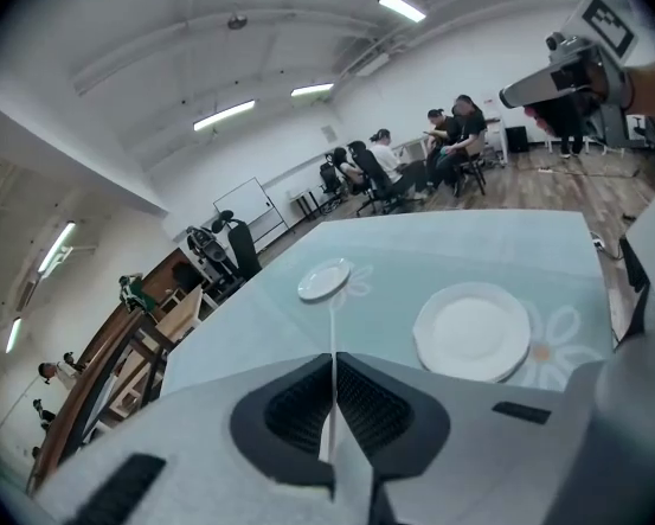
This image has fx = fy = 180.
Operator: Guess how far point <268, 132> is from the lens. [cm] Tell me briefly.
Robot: In camera coordinates, point <268, 132> has a depth of 407.5cm.
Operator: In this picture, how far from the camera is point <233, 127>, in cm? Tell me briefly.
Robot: Point <233, 127> sits 357.2cm from the camera.
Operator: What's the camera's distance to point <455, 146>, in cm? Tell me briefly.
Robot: Relative to the camera, point <455, 146> sits at a depth of 157.0cm.
